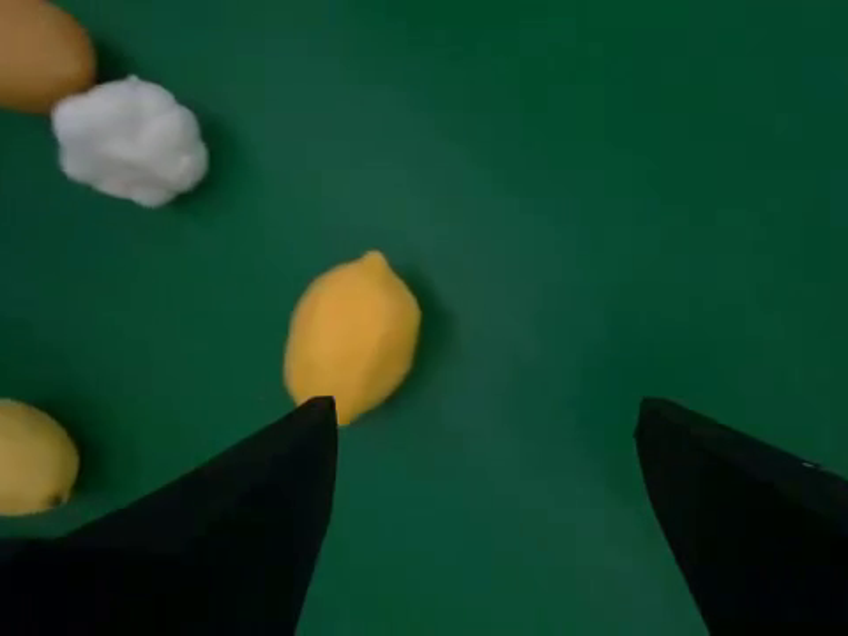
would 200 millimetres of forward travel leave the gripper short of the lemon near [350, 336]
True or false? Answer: false
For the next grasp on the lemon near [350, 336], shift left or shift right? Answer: left
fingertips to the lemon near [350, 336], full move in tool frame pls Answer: left: 43 millimetres, then down: 24 millimetres, then forward: 99 millimetres
